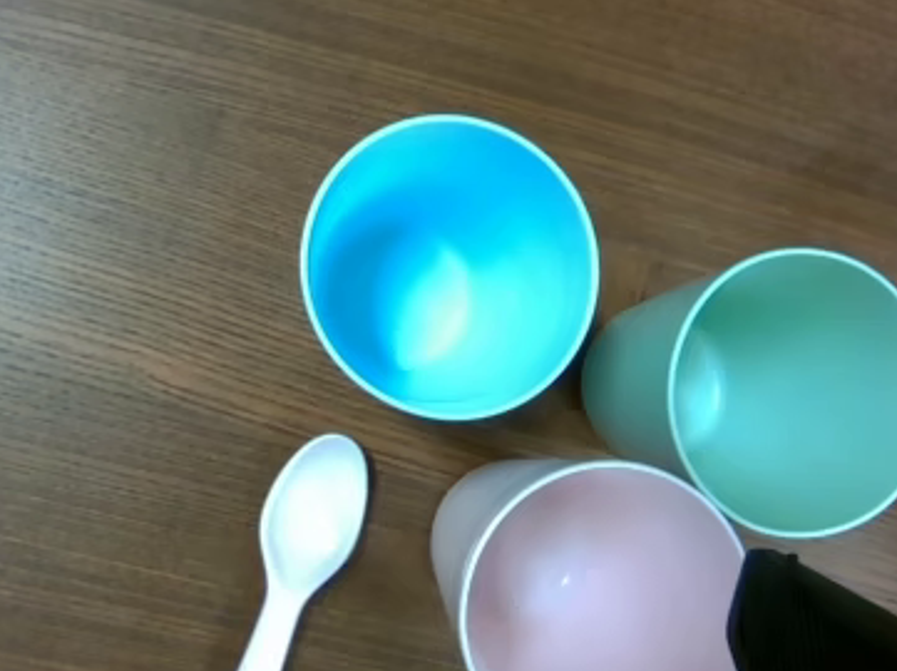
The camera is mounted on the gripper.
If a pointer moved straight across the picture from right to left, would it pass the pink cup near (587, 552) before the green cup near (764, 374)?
No.

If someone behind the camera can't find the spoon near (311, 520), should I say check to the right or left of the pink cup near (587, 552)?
Left.

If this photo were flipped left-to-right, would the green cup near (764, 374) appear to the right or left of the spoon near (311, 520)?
Left.

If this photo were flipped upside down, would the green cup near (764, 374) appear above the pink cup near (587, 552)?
No.

